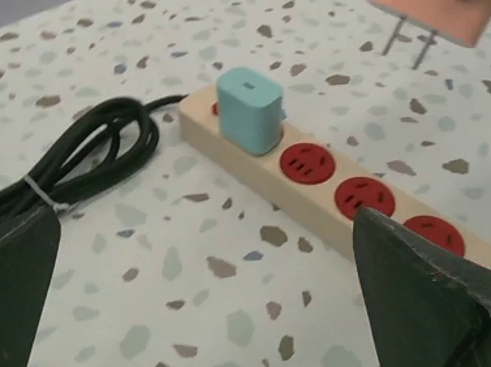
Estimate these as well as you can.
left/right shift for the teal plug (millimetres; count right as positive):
+19
